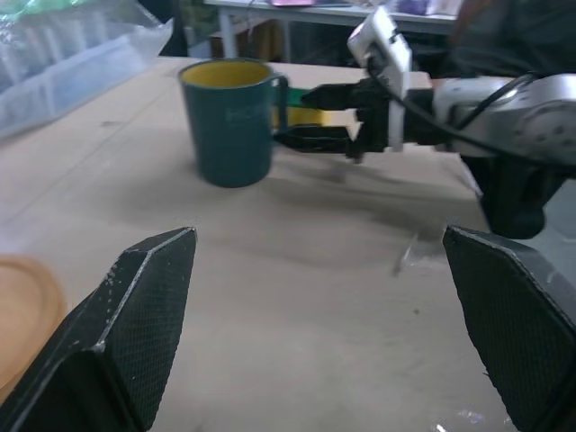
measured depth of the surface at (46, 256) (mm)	261
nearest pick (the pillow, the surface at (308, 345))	no pillow in view
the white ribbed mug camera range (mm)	not in frame
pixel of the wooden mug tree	can't see any wooden mug tree
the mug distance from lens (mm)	293
